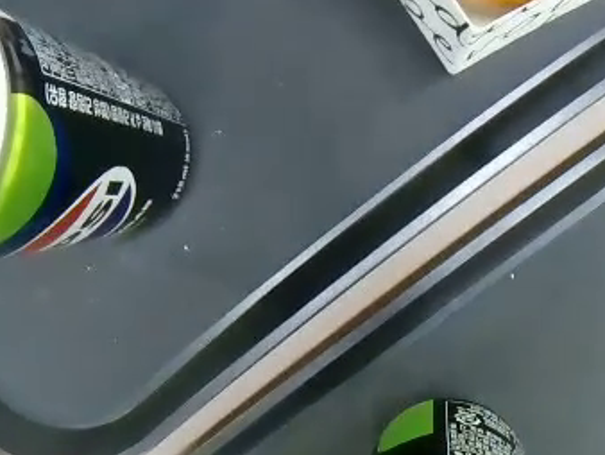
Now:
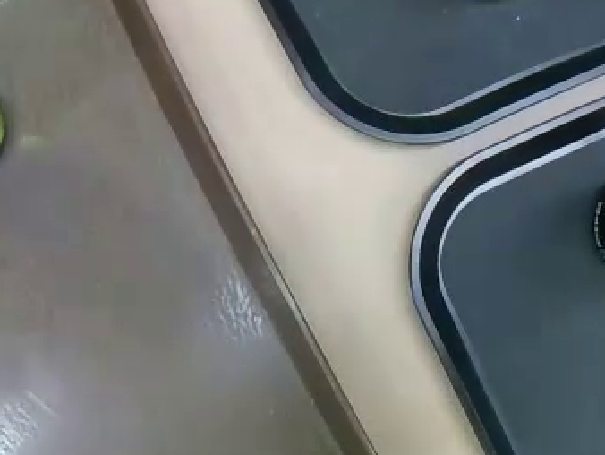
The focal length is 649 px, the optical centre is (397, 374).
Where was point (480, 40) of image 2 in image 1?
[147, 293]
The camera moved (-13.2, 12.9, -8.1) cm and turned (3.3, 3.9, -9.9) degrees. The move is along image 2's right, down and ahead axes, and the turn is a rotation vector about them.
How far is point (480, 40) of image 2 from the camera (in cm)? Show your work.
Same point in image 1: (147, 293)
Lens distortion: too large to triangulate
Estimated depth: about 28.0 cm
